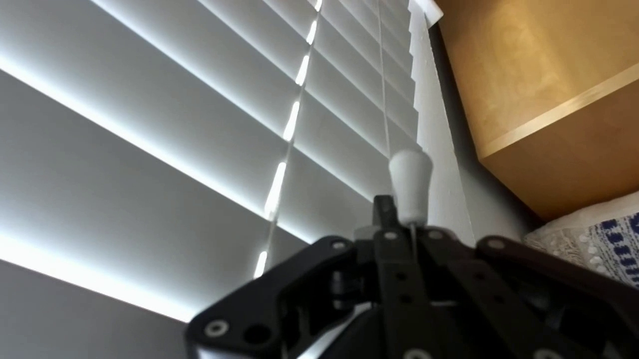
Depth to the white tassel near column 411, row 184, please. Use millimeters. ~151 mm.
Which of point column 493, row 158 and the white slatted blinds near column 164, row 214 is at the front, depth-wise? The white slatted blinds near column 164, row 214.
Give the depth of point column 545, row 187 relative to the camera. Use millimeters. ~569 mm.
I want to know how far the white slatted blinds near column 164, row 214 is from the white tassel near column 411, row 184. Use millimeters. ~99 mm.
